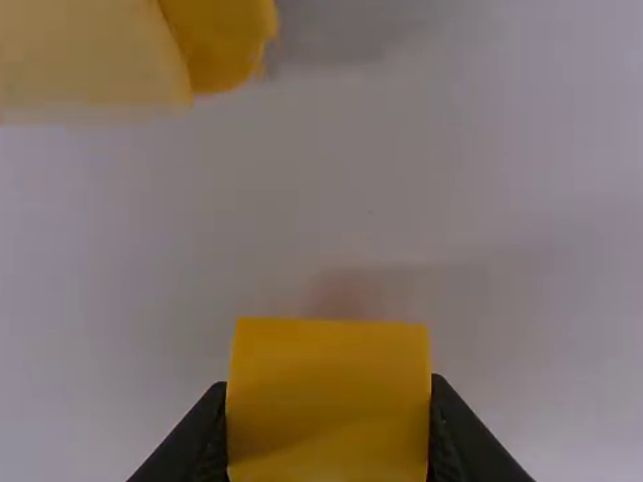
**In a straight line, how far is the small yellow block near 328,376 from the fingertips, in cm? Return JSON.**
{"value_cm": 1.8}

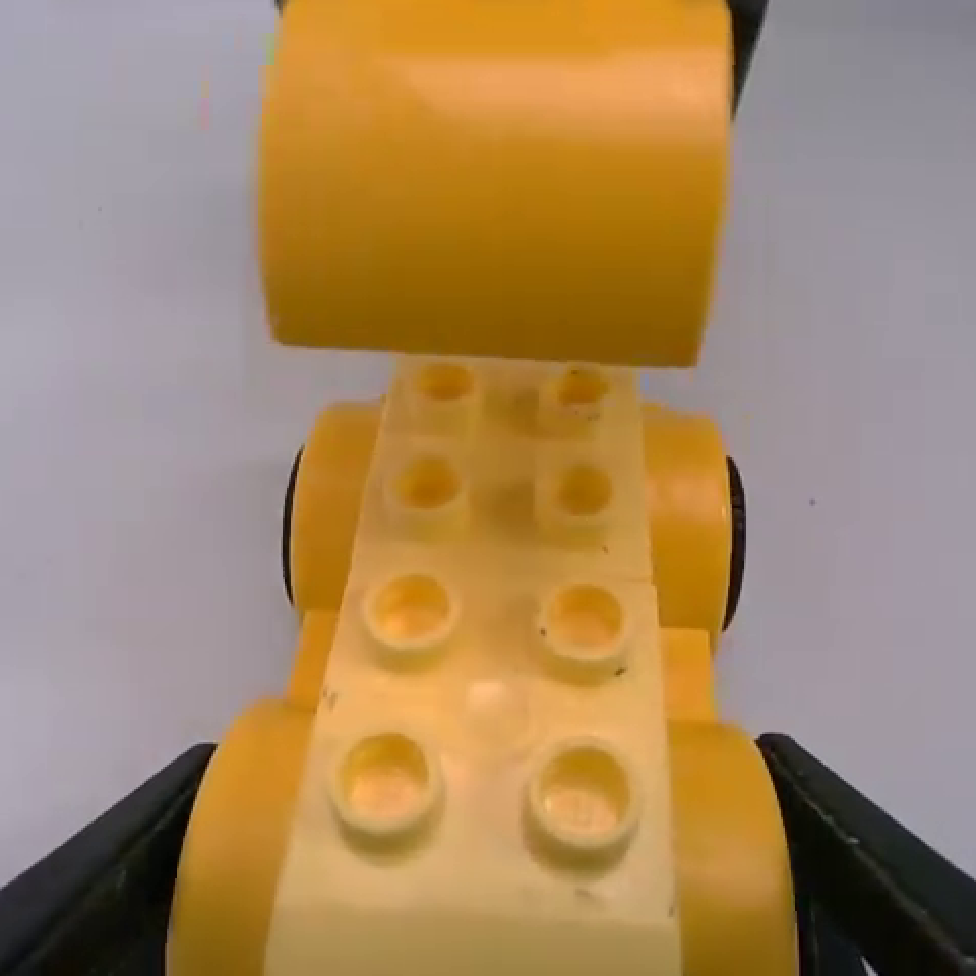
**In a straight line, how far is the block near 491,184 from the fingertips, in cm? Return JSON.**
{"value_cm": 6.9}

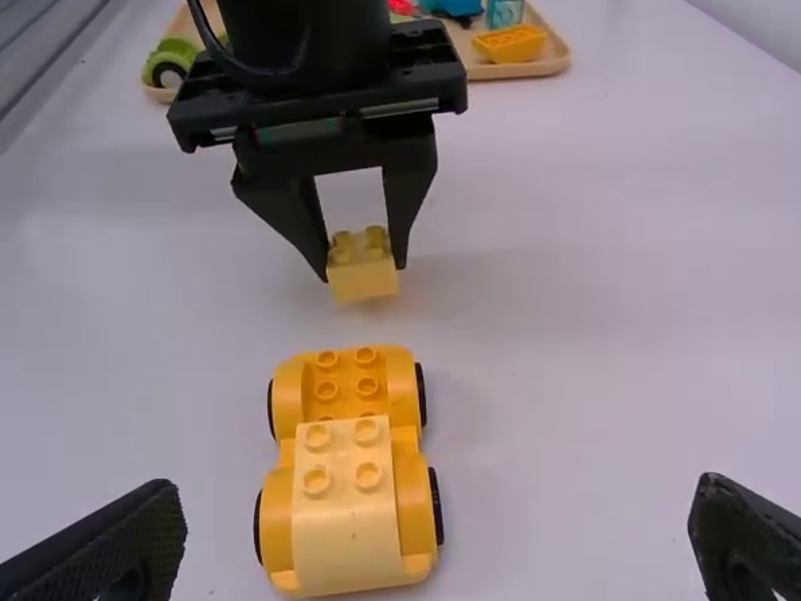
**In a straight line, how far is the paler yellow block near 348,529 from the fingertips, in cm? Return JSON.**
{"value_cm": 7.7}

